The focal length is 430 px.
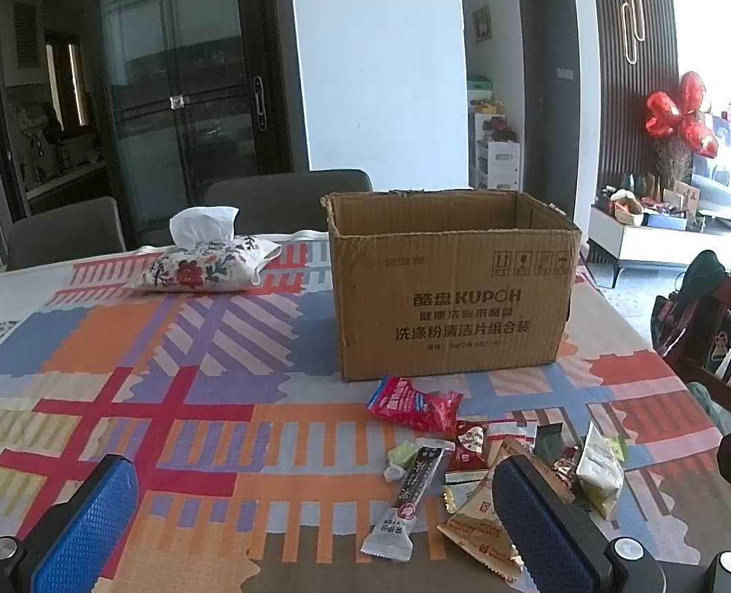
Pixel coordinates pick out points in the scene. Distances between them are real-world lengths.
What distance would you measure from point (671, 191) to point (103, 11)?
10.246ft

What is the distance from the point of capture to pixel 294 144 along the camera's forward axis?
1.474 metres

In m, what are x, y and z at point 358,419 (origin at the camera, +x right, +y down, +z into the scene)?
(-0.005, 0.108, 0.366)

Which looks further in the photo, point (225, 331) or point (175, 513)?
point (225, 331)

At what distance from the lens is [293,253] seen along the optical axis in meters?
0.722

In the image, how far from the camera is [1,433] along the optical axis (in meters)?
0.326

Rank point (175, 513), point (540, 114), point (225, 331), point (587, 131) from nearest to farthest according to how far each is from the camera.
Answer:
point (175, 513), point (225, 331), point (587, 131), point (540, 114)

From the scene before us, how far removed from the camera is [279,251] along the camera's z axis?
0.699 metres

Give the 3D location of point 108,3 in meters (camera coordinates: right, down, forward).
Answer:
(-0.974, -1.234, 1.213)

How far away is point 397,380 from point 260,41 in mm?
1487

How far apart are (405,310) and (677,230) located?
8.298 ft

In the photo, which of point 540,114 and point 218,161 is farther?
point 540,114

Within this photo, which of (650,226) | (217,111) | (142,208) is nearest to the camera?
(217,111)

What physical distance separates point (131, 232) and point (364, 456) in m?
1.753

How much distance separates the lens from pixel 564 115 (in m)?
2.779

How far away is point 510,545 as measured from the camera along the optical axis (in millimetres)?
232

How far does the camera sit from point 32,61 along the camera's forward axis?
74.64 inches

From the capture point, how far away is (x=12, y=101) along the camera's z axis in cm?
190.5

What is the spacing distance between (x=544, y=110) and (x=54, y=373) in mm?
3663

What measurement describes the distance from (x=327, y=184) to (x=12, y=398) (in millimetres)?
707

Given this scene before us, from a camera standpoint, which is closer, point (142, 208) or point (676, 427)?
point (676, 427)

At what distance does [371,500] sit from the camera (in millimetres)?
288

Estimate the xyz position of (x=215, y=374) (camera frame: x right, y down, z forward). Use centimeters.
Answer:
(-15.8, 8.1, 42.9)
